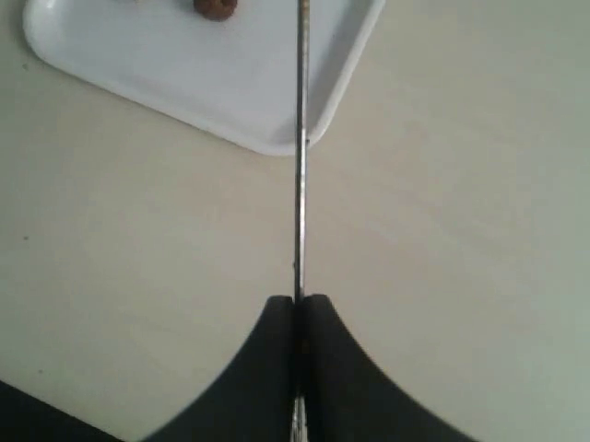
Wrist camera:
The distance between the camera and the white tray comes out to eleven inches.
